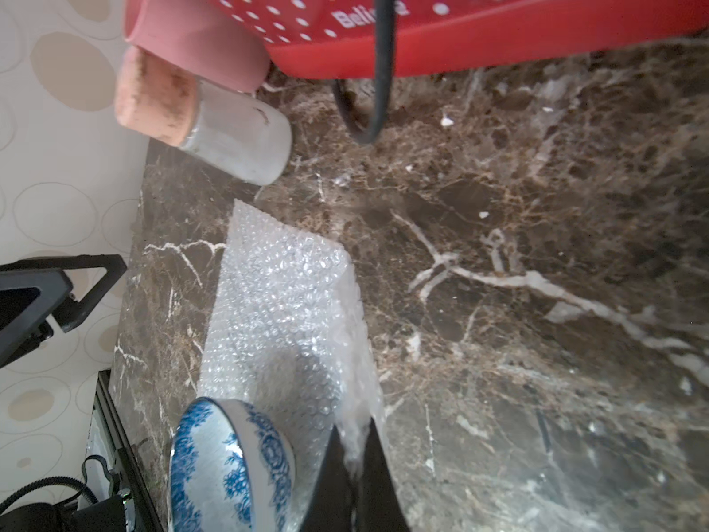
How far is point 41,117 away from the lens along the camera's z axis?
47.1 centimetres

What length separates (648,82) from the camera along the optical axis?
0.12m

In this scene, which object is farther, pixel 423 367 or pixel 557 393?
pixel 423 367

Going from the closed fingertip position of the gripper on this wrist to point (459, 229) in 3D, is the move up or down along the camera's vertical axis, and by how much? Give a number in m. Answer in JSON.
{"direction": "up", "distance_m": 0.068}

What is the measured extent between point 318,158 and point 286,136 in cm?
3.9

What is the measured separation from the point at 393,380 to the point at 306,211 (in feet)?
0.45

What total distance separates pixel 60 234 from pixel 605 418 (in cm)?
74.4

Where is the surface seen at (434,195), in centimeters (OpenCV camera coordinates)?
(4.6, -3.8, 17.2)

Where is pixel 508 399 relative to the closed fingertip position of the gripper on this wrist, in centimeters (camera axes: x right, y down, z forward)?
(7.2, 0.8, 4.5)

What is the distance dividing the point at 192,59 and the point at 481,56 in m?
0.23

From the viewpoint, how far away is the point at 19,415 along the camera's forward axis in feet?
1.76

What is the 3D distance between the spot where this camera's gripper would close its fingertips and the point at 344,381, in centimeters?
10.7

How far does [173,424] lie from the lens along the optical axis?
0.37 meters

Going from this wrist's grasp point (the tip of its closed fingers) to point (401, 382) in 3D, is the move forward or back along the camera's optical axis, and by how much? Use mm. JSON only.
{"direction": "forward", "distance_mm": 80}

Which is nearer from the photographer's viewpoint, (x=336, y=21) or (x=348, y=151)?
(x=336, y=21)

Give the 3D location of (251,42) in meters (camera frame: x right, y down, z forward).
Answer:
(-0.093, -0.189, 0.267)

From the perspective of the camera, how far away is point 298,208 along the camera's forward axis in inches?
9.78

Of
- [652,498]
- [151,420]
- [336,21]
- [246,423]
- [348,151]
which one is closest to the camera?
[652,498]

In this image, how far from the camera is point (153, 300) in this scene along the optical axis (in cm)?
44.7

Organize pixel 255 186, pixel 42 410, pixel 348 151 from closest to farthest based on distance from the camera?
1. pixel 348 151
2. pixel 255 186
3. pixel 42 410

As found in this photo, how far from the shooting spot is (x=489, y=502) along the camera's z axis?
0.14m

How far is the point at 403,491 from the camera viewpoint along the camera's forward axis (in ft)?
0.56

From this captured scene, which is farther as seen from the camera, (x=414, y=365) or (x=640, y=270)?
(x=414, y=365)

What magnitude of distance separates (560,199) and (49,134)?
0.71m

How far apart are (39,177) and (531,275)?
2.319 ft

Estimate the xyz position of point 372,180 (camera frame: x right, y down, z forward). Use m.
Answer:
(0.012, -0.054, 0.202)

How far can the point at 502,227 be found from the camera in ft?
0.49
